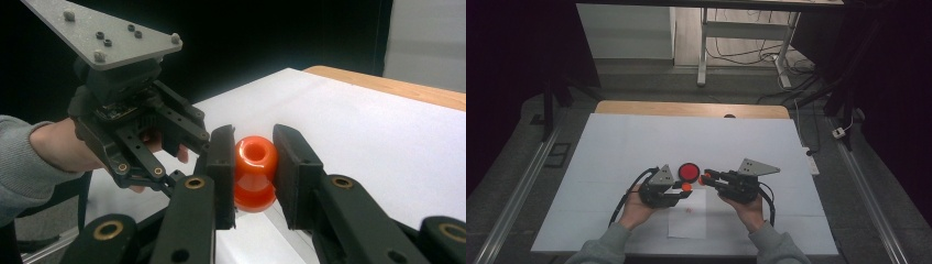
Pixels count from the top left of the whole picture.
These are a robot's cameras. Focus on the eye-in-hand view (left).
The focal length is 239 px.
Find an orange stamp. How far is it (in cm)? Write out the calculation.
Pixel: (255, 170)
Edges: (254, 211), (257, 136)
Apparent size = sqrt((257 - 254)^2 + (211 - 136)^2) = 75 px
Real size ≈ 3.1 cm
Distance from the camera = focal length * real size / apparent size = 239 * 3.1 / 75 = 9.9 cm
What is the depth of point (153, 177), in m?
0.149
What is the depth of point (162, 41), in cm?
15.2
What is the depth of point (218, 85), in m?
0.840
